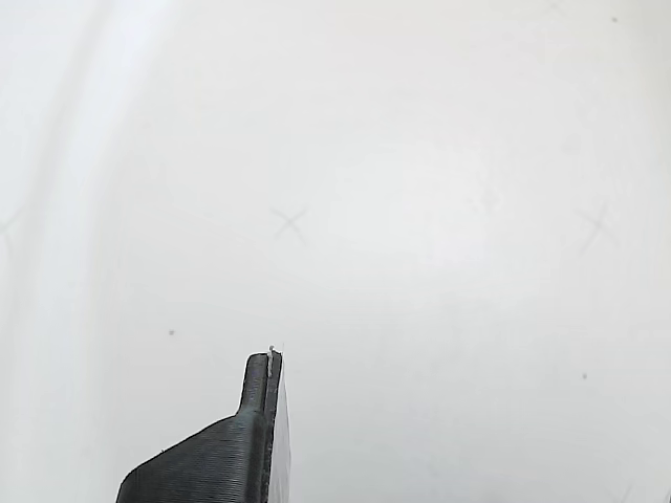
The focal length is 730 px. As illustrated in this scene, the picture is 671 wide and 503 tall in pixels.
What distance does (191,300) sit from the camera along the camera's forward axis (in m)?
0.235

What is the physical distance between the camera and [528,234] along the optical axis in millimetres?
249

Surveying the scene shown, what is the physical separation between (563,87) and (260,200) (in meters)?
0.130

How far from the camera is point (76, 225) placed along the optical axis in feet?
0.799

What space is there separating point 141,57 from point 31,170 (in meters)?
0.065

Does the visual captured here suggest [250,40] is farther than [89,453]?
Yes

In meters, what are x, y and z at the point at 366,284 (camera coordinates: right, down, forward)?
(0.004, 0.010, 0.240)

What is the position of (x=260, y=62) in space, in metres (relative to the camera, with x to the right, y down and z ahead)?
(-0.037, -0.076, 0.274)

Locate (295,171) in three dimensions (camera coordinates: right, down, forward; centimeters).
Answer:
(-2.1, -2.9, 25.5)

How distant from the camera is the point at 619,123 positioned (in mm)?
271

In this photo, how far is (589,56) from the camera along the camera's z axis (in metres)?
0.284

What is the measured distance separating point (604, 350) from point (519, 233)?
52 mm

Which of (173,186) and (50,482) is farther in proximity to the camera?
(173,186)

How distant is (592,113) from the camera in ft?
0.892

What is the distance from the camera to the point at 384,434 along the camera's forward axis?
0.220 m

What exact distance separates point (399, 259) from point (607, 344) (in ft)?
0.257

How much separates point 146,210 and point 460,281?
0.112 meters

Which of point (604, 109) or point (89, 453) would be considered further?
point (604, 109)

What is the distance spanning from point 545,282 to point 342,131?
91 mm

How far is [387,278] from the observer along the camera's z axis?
0.790ft

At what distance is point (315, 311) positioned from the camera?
0.235 metres
